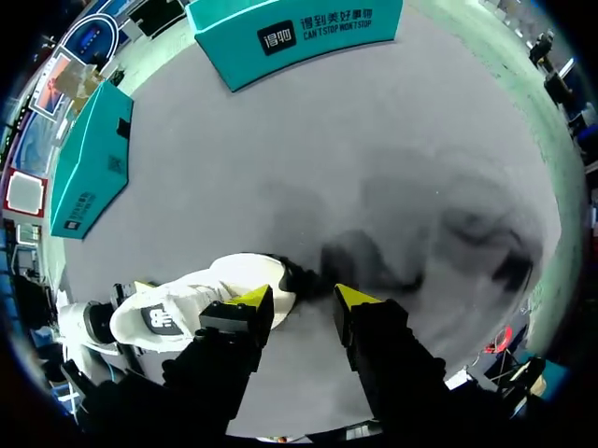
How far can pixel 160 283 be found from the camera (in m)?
0.262

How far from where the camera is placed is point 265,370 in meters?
0.224

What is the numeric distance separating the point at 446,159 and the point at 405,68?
192mm

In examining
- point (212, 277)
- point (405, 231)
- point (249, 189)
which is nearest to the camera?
point (212, 277)

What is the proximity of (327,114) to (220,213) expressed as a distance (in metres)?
0.209

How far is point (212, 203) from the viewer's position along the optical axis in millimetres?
265

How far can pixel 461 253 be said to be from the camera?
213mm

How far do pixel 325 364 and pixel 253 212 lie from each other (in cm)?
23.6

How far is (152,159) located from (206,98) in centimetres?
15.9

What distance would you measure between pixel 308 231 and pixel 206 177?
6.82 inches

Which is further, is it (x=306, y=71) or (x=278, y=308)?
(x=306, y=71)

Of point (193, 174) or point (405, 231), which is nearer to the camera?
point (405, 231)

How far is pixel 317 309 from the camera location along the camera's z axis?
23.0cm

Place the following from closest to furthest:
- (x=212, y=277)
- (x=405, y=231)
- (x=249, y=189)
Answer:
1. (x=212, y=277)
2. (x=405, y=231)
3. (x=249, y=189)

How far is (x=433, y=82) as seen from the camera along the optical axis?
247 mm

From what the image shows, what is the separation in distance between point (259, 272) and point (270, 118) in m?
0.219

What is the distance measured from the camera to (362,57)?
268 millimetres

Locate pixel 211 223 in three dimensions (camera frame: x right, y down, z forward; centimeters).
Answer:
(-13.1, 1.2, 26.1)

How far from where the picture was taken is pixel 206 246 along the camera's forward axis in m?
0.258

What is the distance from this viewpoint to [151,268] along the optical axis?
0.267 metres

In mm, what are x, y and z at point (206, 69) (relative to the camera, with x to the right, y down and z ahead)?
(-212, -321, 309)

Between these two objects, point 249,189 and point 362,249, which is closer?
point 362,249

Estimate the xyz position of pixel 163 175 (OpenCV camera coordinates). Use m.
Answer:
(-0.251, -0.072, 0.286)
